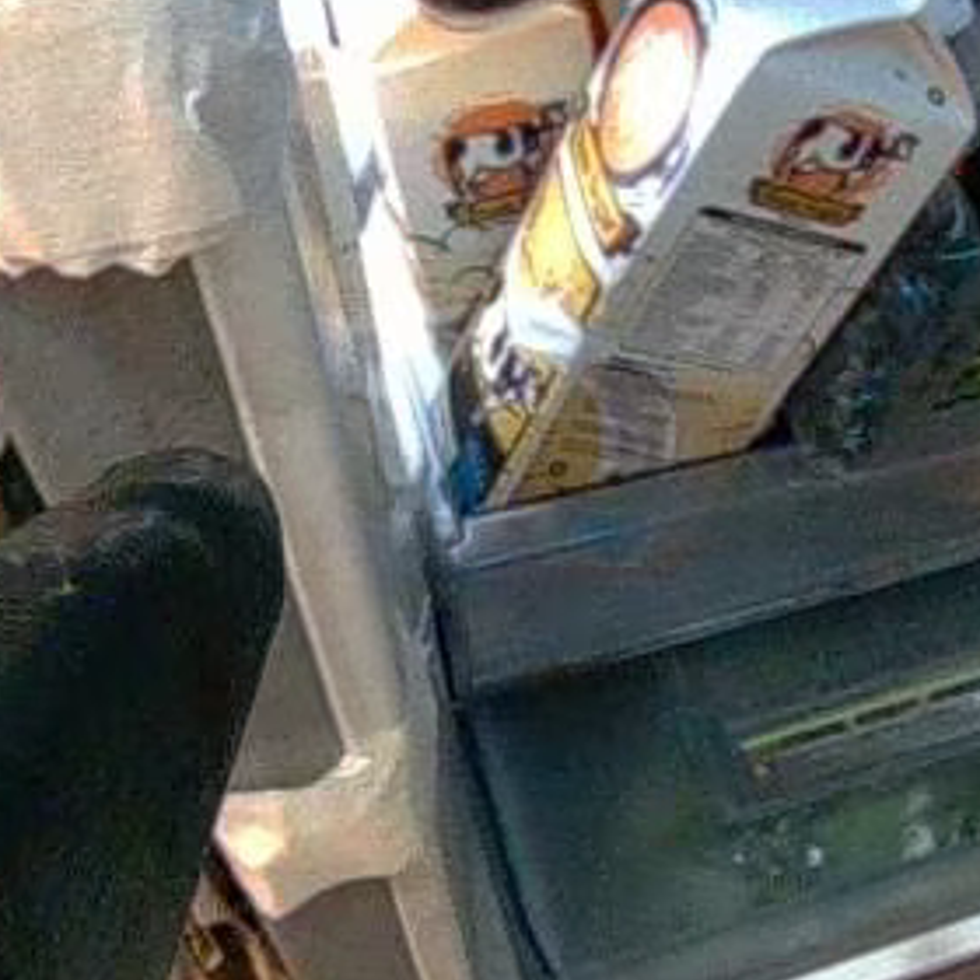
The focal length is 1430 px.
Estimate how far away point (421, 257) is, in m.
0.44
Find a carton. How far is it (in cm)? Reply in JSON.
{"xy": [778, 113], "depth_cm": 33.1}
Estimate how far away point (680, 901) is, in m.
0.46
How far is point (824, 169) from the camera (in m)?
0.35
